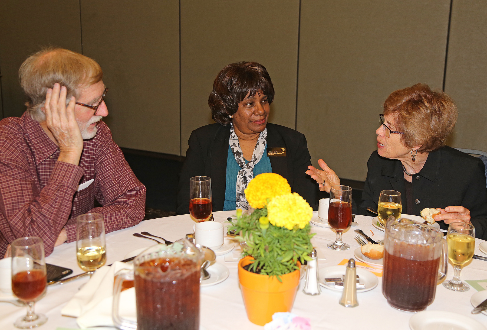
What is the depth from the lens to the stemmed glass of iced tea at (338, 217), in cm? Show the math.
Edge pixels: (340, 185), (338, 250)
Physical size across the view ≈ 25.5 cm
Size in pixels = sqrt((340 - 338)^2 + (250 - 185)^2) = 65 px
Focal length ≈ 400 px
Distance = focal length * physical size / size in pixels = 400 * 25.5 / 65 = 156.9 cm
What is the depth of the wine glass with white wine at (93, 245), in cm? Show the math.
Edge pixels: (91, 213), (91, 271)
Physical size across the view ≈ 18.3 cm
Size in pixels = 271 - 213 = 58 px
Distance = focal length * physical size / size in pixels = 400 * 18.3 / 58 = 126.2 cm
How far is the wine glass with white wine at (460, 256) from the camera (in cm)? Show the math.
Edge pixels: (462, 222), (456, 290)
Physical size across the view ≈ 21.8 cm
Size in pixels = sqrt((462 - 456)^2 + (290 - 222)^2) = 68 px
Distance = focal length * physical size / size in pixels = 400 * 21.8 / 68 = 128.2 cm
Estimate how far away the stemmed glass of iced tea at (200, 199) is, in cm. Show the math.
Edge pixels: (200, 176), (200, 222)
Physical size across the view ≈ 19.4 cm
Size in pixels = 222 - 176 = 46 px
Distance = focal length * physical size / size in pixels = 400 * 19.4 / 46 = 168.7 cm
